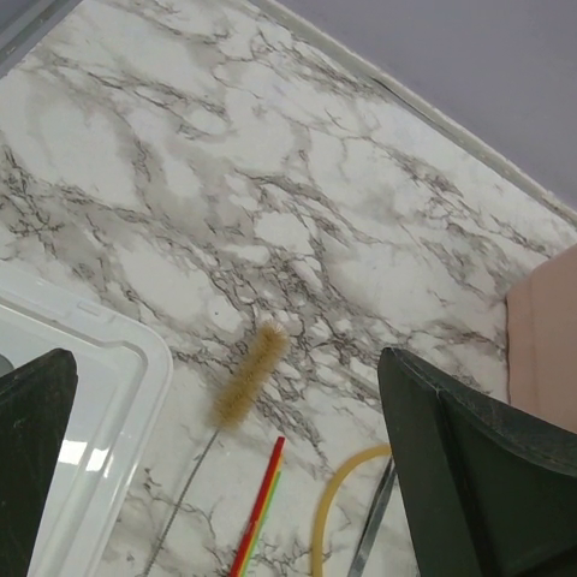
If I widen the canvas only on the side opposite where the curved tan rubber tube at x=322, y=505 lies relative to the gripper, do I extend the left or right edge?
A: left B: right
A: left
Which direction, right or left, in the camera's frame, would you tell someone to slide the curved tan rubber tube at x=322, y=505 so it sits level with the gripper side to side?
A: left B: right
A: left
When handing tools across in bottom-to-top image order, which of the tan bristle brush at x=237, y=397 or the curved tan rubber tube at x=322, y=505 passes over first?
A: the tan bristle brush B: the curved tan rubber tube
B: the curved tan rubber tube
